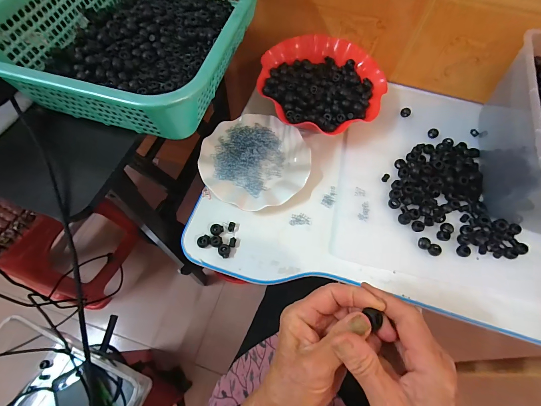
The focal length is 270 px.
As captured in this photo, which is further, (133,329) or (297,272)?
(133,329)

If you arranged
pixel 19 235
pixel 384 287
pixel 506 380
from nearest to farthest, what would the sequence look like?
pixel 384 287 < pixel 19 235 < pixel 506 380

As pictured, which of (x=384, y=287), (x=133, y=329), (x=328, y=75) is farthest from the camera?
(x=133, y=329)

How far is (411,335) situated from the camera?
0.208m

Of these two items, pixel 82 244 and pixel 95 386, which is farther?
pixel 82 244

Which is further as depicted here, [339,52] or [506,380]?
[506,380]

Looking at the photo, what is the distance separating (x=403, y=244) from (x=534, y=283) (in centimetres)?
20.6

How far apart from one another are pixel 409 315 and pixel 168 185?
513 mm

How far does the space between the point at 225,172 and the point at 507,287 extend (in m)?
0.464

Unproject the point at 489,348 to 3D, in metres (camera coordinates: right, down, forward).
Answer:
(0.732, 0.485, 0.916)

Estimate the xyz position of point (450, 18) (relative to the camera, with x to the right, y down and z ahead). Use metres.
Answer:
(0.338, -0.346, 0.515)

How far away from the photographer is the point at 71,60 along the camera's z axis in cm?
40.1

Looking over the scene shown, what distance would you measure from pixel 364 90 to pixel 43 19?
1.655 ft

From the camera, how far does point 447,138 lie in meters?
0.502

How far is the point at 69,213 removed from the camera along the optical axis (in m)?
0.327

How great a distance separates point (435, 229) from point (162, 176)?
1.688 feet

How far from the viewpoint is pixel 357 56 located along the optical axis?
54.5cm

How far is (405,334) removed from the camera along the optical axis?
21.1cm

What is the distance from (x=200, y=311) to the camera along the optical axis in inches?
38.34

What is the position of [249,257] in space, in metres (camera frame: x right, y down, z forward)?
(-0.032, 0.081, 0.410)

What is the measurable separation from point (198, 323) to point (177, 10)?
90.1 centimetres

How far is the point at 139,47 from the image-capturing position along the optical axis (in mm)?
423

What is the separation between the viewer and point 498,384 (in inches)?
44.65
